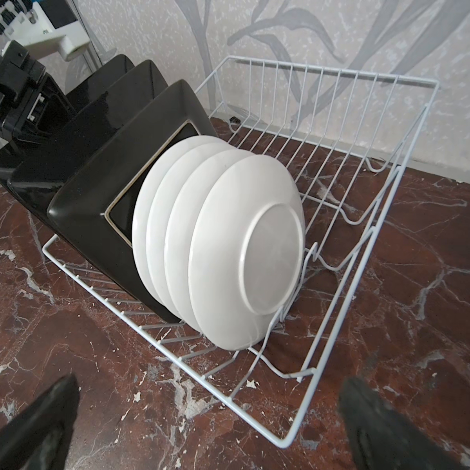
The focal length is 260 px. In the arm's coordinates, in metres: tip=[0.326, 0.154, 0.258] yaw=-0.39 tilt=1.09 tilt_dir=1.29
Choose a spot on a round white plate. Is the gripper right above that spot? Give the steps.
Round white plate: pixel (247, 239)
Where the gripper would land: (247, 420)
Gap right in the picture ≈ 0.023 m
Gap up in the picture ≈ 0.124 m
Picture right, in the arm's axes = (cos(yaw), sin(yaw)) = (cos(-0.39), sin(-0.39)) = (0.925, -0.380)
Picture up, in the arm's axes = (-sin(yaw), cos(yaw)) = (0.380, 0.925)
Move = gap right × picture right + gap up × picture up = 0.023 × (0.925, -0.380) + 0.124 × (0.380, 0.925) = (0.068, 0.106) m
Target = tip + move = (0.326, 0.154) + (0.068, 0.106) = (0.394, 0.260) m
Length of the move = √(0.068² + 0.106²) = 0.126 m
Lined up (within 0.02 m)? 0.126 ≥ 0.02, so no
